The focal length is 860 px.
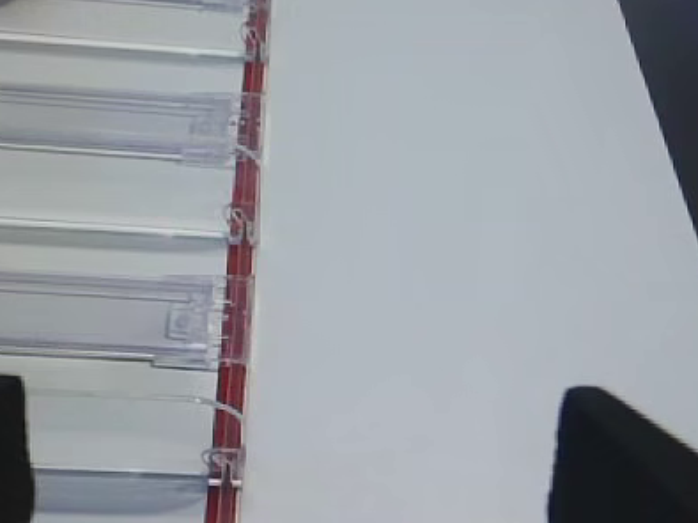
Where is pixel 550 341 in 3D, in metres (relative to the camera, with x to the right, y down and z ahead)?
(0.081, 0.032, 0.355)

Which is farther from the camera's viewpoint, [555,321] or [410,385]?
[555,321]

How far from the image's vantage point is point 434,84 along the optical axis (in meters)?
0.440

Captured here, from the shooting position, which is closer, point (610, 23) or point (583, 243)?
point (583, 243)

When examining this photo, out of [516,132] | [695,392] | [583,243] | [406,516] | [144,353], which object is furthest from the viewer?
[516,132]

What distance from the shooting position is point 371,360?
0.338 m

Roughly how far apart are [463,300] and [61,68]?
0.730 feet

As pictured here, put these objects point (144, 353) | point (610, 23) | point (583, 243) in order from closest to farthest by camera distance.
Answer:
point (144, 353) < point (583, 243) < point (610, 23)

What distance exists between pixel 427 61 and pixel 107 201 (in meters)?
0.184

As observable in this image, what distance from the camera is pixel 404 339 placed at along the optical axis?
345 millimetres

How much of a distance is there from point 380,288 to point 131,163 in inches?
4.91

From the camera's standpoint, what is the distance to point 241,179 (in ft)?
1.265

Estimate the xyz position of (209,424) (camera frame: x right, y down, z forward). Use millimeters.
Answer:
(-50, 59, 312)

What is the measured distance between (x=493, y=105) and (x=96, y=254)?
0.687 ft

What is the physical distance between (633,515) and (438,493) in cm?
21.6

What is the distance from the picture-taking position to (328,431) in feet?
1.041

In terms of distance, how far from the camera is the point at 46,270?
343 mm

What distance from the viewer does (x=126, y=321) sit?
0.333 m

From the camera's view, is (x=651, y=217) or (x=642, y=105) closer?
(x=651, y=217)

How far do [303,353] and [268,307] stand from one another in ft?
0.083

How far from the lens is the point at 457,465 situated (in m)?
0.317

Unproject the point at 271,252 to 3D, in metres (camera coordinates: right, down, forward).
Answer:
(-0.033, -0.004, 0.363)

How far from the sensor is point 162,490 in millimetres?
295
